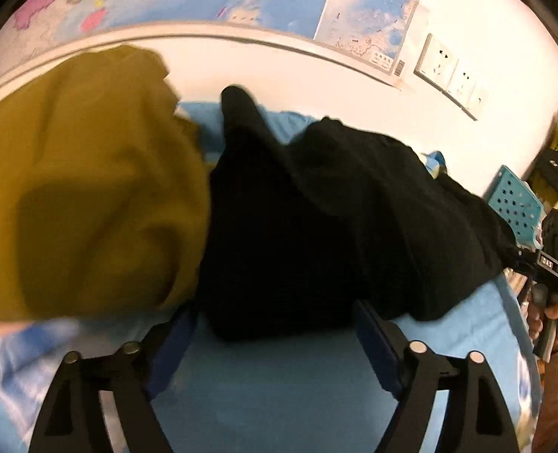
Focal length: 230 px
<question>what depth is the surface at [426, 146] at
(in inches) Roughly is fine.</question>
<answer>Roughly 15 in.</answer>
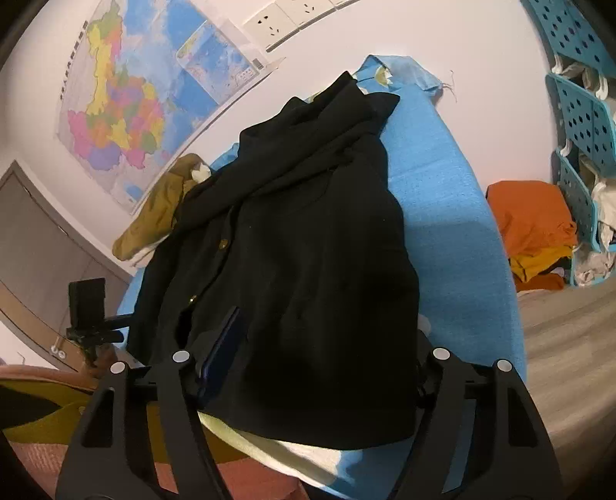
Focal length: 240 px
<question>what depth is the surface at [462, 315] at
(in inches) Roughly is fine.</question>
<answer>Roughly 4 in.</answer>
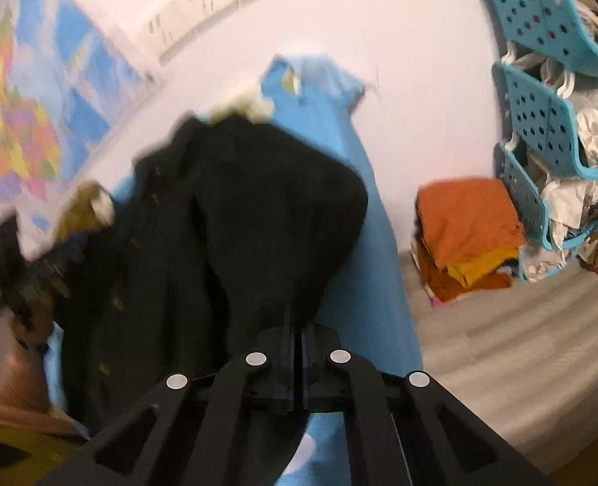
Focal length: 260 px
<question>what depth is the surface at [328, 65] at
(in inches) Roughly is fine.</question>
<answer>Roughly 13 in.</answer>
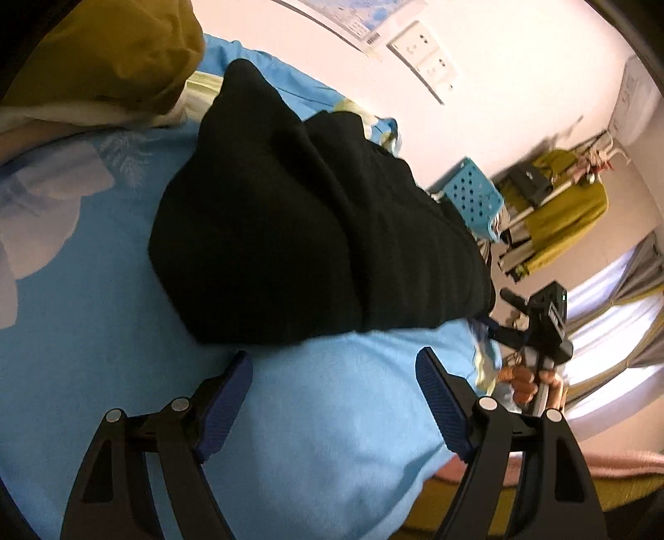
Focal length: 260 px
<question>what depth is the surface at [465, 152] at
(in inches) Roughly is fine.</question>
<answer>Roughly 28 in.</answer>
